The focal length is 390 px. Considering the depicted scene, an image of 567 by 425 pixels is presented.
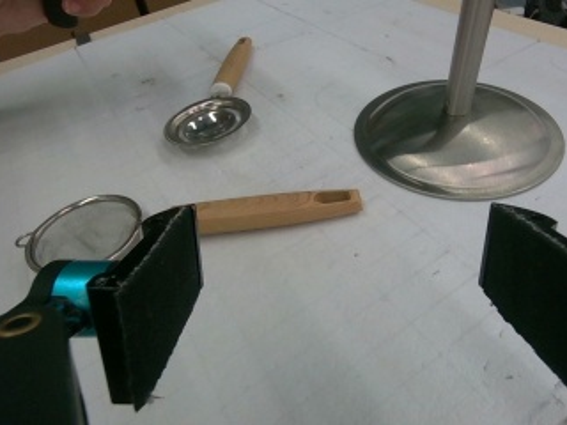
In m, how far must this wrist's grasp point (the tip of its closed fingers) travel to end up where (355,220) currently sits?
0.130

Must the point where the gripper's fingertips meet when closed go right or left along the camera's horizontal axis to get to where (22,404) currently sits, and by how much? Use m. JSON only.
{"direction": "left", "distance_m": 0.045}

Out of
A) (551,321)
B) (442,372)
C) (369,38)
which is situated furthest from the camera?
(369,38)

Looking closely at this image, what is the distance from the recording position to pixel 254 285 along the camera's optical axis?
216mm

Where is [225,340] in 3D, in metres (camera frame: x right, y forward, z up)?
(-0.029, 0.195, -0.065)

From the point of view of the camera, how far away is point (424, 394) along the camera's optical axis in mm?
161

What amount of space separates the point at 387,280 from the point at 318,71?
9.93 inches

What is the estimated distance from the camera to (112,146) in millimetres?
341

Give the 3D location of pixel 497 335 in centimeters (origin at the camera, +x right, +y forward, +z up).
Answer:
(9.9, 17.3, -5.7)

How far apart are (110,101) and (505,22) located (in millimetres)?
428

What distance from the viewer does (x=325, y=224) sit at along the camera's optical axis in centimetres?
24.0

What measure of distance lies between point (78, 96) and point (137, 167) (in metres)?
0.170

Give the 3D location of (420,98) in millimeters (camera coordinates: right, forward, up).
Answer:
(114, 313, 95)

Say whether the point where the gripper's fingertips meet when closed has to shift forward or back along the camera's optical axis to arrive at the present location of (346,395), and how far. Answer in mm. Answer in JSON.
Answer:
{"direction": "forward", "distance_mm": 55}

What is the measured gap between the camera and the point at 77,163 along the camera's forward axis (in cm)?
33.0

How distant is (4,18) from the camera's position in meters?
0.318

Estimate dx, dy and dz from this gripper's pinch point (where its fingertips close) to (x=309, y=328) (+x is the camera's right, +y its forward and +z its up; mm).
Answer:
(-1, 80, -50)

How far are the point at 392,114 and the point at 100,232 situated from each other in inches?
9.25

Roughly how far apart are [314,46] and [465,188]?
26.5cm

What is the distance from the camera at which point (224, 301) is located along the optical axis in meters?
0.211

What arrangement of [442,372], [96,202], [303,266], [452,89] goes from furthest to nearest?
[96,202] > [452,89] > [303,266] > [442,372]

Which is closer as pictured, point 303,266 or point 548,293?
point 548,293

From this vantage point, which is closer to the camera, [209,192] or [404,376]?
[404,376]

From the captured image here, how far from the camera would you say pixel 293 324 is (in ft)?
0.639

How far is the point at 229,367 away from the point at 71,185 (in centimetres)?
21.2

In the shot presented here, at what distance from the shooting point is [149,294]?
0.073 metres

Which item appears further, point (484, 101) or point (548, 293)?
point (484, 101)
